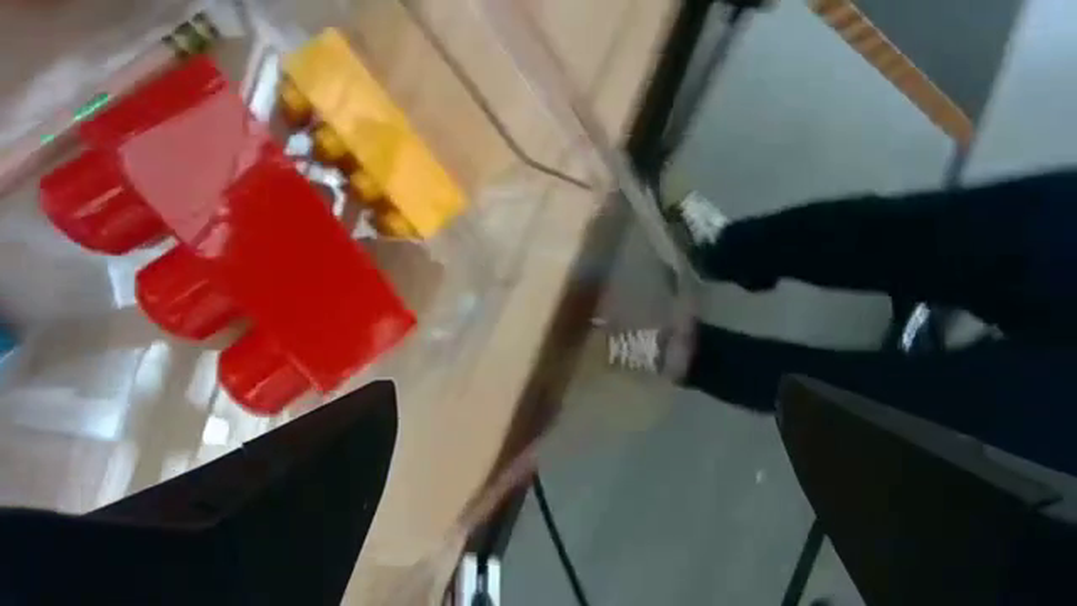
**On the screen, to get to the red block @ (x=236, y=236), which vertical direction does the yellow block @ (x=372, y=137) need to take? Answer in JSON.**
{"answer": "down"}

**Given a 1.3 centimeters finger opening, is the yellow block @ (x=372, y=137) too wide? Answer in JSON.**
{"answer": true}

